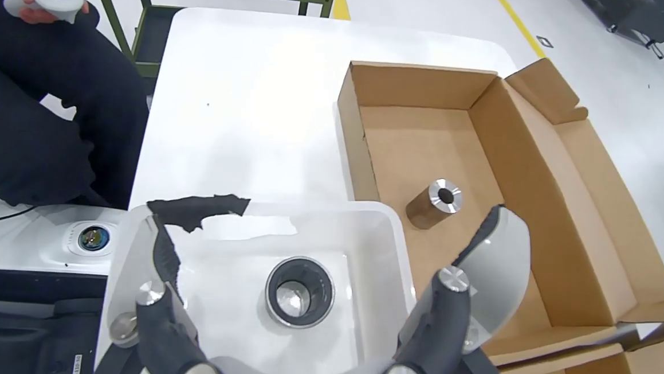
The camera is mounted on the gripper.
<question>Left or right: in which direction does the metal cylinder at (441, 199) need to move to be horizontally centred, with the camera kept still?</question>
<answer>Left.</answer>
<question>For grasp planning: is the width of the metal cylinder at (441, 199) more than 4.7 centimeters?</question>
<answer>No.</answer>
